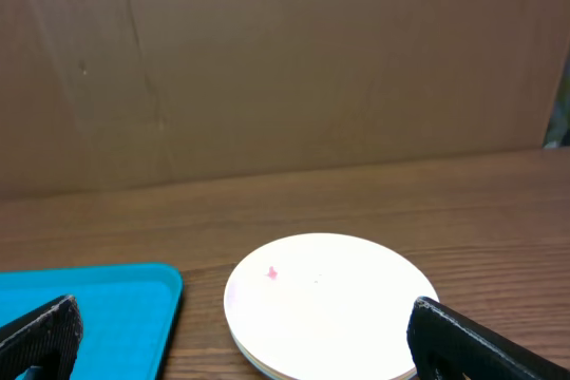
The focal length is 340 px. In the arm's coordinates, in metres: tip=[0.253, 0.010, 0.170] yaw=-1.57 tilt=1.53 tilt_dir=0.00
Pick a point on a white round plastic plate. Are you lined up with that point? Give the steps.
White round plastic plate: pixel (324, 289)
Going straight down, the gripper lands: below the picture
Error right in the picture ≈ 0.057 m
Error up in the picture ≈ 0.183 m
Picture right, in the arm's axes = (cos(yaw), sin(yaw)) = (cos(-1.57), sin(-1.57)) = (0.001, -1.000)
Picture up, in the arm's axes = (-sin(yaw), cos(yaw)) = (1.000, 0.001)
Move = error right * picture right + error up * picture up = 0.057 * (0.001, -1.000) + 0.183 * (1.000, 0.001) = (0.183, -0.057) m
New position = tip + move = (0.253, 0.010) + (0.183, -0.057) = (0.436, -0.047) m
Distance to move = sqrt(0.183^2 + (-0.057)^2) = 0.192 m
Lined up (within 0.02 m)? 0.192 >= 0.02, so no
